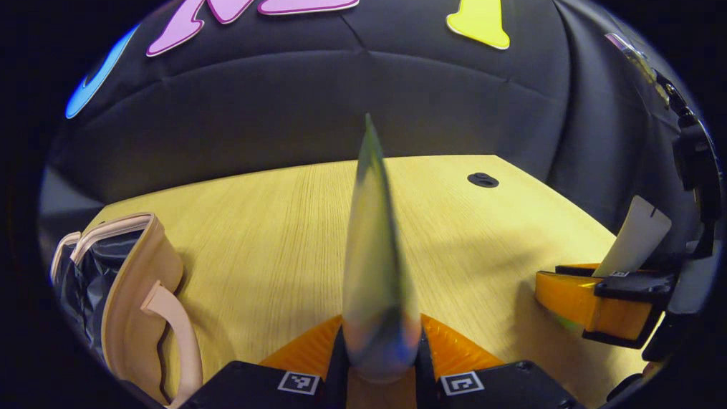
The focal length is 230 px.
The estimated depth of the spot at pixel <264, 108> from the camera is 13 inches.
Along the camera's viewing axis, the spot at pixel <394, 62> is 12 inches out.
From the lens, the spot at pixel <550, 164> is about 20 inches away.
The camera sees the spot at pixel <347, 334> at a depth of 4 inches.
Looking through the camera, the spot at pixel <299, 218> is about 11 inches away.
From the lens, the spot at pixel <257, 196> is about 13 inches away.
